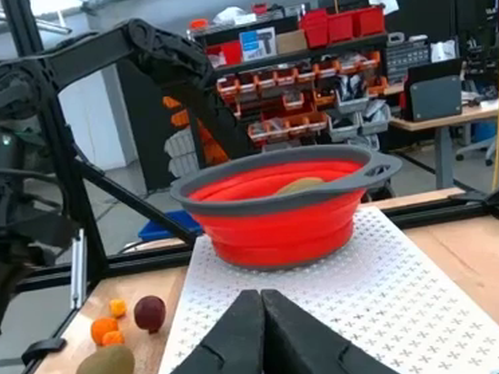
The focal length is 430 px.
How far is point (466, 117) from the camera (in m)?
2.21
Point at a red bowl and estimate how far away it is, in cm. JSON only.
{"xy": [274, 231], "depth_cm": 36.0}
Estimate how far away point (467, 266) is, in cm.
61.0
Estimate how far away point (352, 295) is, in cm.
33.4
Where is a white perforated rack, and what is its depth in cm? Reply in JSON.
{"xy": [376, 290], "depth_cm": 33.4}
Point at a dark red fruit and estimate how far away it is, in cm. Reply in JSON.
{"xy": [149, 311], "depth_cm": 60.0}
